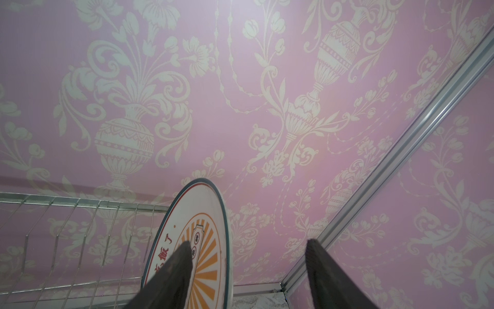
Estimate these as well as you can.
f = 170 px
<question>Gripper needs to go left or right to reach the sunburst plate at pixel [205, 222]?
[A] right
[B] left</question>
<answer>[B]</answer>
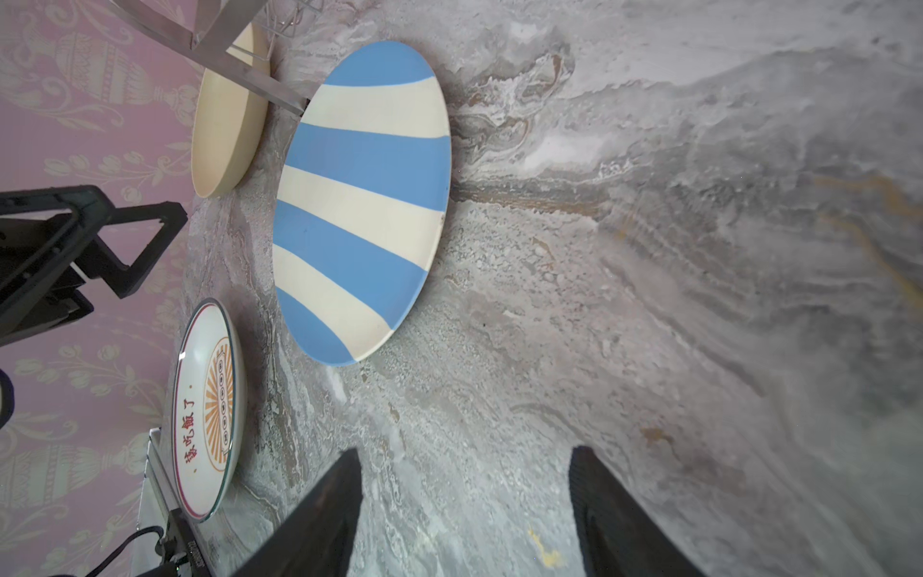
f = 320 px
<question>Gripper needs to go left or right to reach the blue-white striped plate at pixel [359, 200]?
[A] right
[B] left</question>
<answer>[B]</answer>
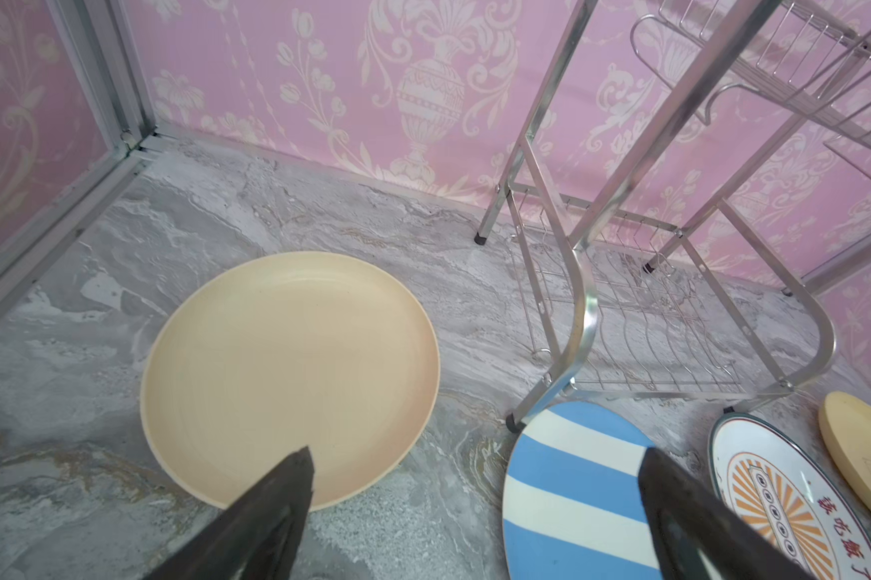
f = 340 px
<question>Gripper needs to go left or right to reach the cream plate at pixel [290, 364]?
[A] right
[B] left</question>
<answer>[B]</answer>
